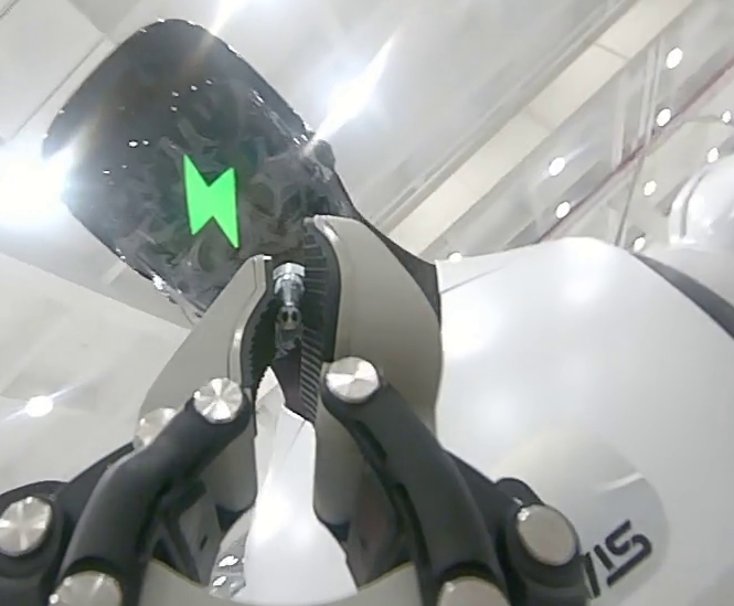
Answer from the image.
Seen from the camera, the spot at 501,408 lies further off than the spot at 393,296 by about 0.16 metres.
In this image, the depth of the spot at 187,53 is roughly 0.28 metres.
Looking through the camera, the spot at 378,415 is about 0.08 metres away.
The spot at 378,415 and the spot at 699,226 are 0.32 metres apart.
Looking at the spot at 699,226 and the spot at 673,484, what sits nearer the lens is the spot at 673,484.
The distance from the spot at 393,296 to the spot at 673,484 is 0.18 metres.
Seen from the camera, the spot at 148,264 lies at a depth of 0.31 metres.
